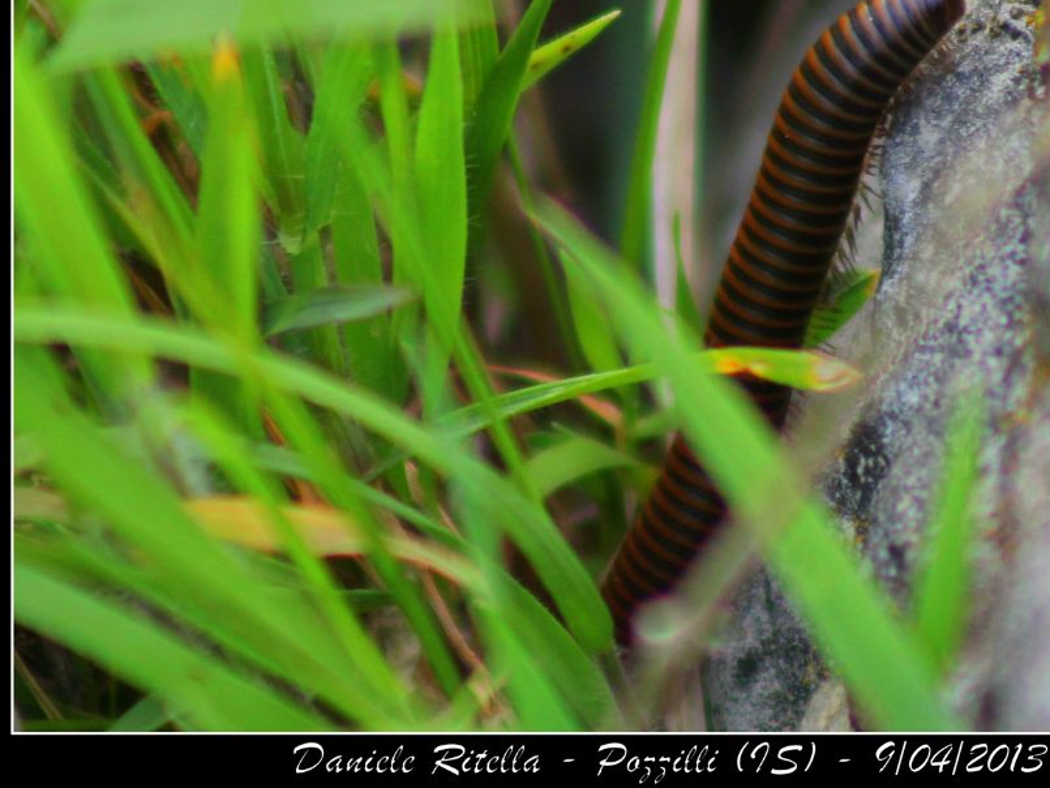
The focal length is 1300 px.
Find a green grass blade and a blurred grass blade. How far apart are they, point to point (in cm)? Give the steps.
Green grass blade: pixel (775, 512), depth ≈ 8.2 cm
Blurred grass blade: pixel (241, 12), depth ≈ 8.0 cm
Gap across the image ≈ 4.5 cm
Depth gap = 8.2 - 8.0 = 0.2 cm
Total distance = sqrt(gap across the image^2 + depth gap^2) = sqrt(4.5^2 + 0.2^2) = 4.5 cm
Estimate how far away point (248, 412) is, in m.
0.112
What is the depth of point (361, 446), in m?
0.122
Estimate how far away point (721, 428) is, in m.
0.083
